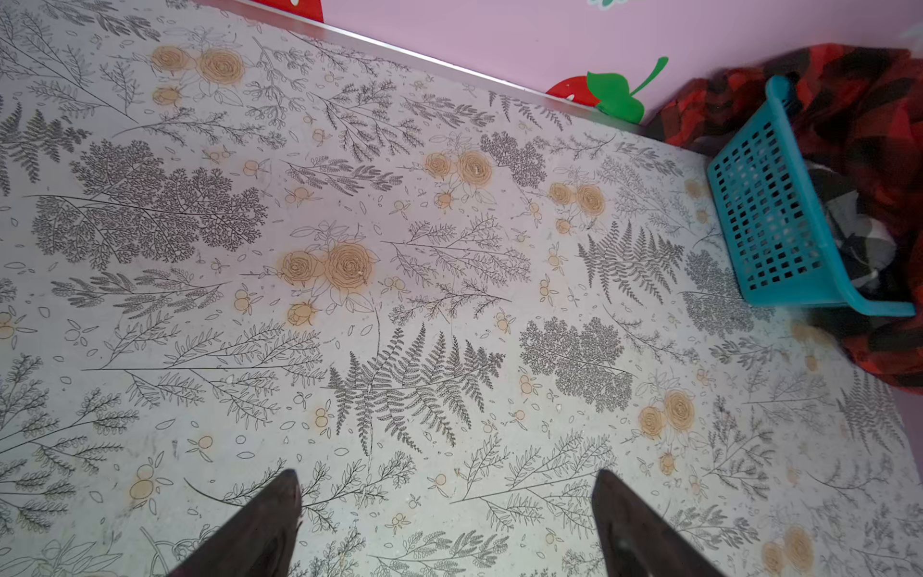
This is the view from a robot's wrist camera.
What's the along-axis gap between the gripper tips and the turquoise basket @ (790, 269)?
=> 0.255 m
If I wanted my jaws lined up with the turquoise basket, how far would I slide sideways?
=> 0.367 m right
